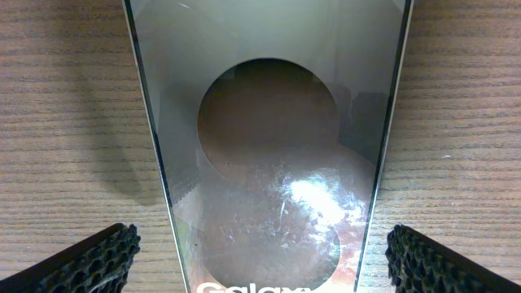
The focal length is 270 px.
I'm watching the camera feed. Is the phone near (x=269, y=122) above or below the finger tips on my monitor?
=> Above.
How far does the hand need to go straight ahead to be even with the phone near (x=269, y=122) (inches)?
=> Roughly 0.6 in.
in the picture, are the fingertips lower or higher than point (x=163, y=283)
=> Higher.
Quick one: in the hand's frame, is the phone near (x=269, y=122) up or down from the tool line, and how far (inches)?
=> 1.5 in up.
